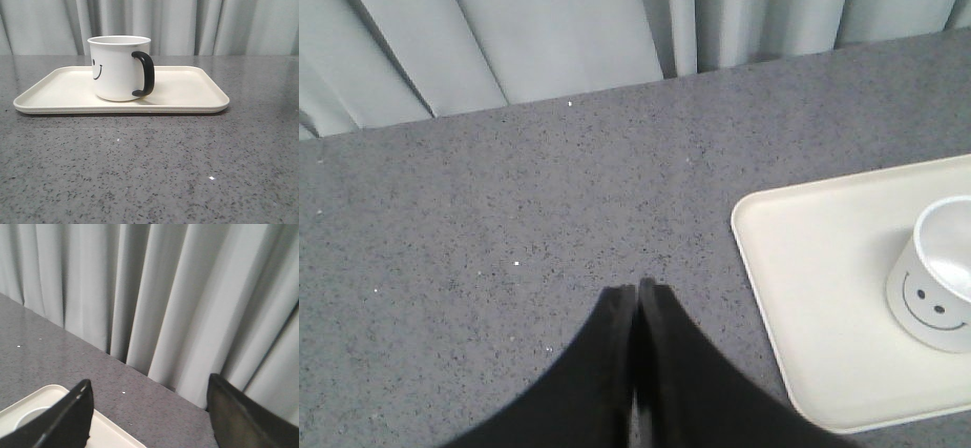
Query: Find the gripper displacement, left-right and up-down in the camera view, that aligns it with the plate at <108, 435>. Use meters.
Result: 0.089 m left and 0.309 m down in the gripper's frame.
Query: What's the remaining forward stroke to the plate at <108, 435>? Use meters.
Result: 0.283 m more.
